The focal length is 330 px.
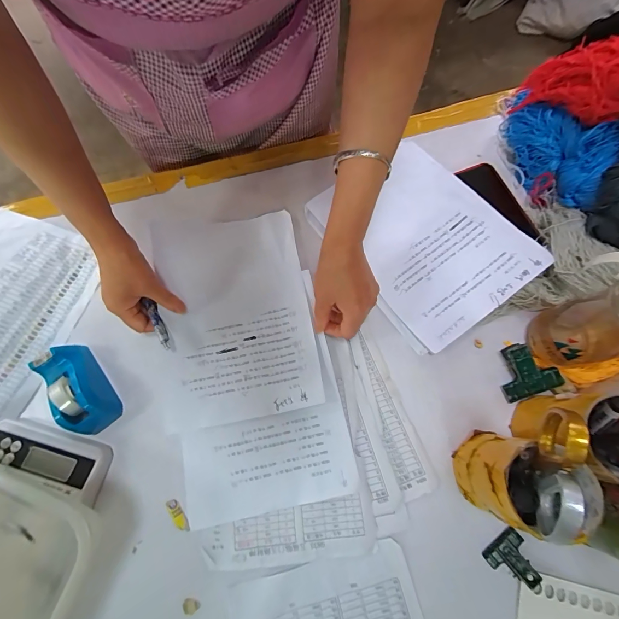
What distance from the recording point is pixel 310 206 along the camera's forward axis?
0.51 m

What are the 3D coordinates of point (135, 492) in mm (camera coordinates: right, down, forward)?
(-220, 232, 414)

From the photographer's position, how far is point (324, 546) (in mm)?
382

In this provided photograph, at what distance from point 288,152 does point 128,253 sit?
1.054 ft

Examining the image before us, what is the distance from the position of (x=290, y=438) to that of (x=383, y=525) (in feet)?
0.48

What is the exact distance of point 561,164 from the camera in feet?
1.56

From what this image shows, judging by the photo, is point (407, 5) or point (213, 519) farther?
point (213, 519)

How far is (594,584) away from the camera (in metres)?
0.36

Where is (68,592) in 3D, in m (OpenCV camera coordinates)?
(-0.216, 0.254, 0.293)

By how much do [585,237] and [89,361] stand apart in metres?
0.68

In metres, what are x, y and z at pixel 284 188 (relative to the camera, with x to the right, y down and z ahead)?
(-0.042, -0.197, 0.535)

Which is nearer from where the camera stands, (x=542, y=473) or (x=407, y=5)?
(x=407, y=5)

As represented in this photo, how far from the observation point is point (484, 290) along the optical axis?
46.5 centimetres

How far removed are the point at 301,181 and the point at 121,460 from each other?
48.0 centimetres

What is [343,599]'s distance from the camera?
0.37 metres

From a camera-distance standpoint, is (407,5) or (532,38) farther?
(532,38)

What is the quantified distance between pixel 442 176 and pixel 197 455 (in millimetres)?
544

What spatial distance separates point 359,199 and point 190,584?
47.7 centimetres

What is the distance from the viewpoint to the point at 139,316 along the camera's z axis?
42.8 cm

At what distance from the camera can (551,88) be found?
0.45 meters

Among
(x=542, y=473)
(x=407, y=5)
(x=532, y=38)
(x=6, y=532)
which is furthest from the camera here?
(x=532, y=38)

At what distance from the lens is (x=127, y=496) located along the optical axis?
41.3 cm

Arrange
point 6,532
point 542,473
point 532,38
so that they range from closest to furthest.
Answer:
point 542,473 → point 6,532 → point 532,38
